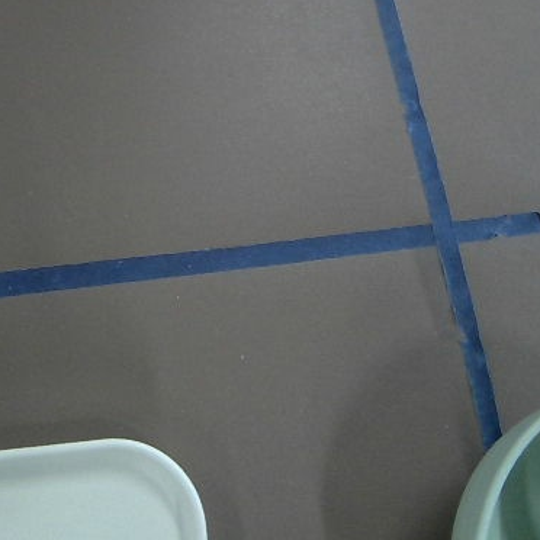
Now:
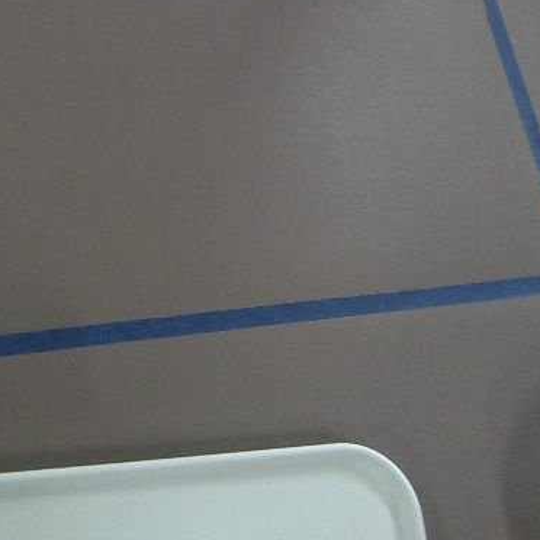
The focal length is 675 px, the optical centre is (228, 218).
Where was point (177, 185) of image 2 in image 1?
out of view
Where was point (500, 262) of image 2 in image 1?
[344, 212]
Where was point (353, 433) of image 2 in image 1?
[144, 421]
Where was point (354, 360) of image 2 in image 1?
[152, 332]
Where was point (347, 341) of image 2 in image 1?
[145, 309]
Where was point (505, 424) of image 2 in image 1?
[335, 408]
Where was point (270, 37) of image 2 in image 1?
out of view
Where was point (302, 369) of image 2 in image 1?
[84, 343]
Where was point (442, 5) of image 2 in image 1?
out of view
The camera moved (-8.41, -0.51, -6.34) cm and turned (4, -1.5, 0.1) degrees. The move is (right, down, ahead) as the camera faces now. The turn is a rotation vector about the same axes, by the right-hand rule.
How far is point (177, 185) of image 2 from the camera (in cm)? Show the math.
In image 1: out of view, so can't triangulate
Estimated depth ≈ 34.4 cm
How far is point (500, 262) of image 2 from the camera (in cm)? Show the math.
In image 1: (344, 212)
Lens distortion: small
Without the rotation = (344, 212) rotated by (-4, 1.5, -0.1) degrees = (363, 259)
Shift in x = 363 − 500 = -137 px
Pixels from centre = 363 − 228 = 135 px
Depth = (focal length × move right − pixels from centre × move ahead) ÷ shift = (675 × (-8.41) − 135 × (-6.34)) ÷ (-137) = (-5676.75 − (-855.9)) ÷ (-137) = -4820.85 ÷ (-137) = 35.2 cm
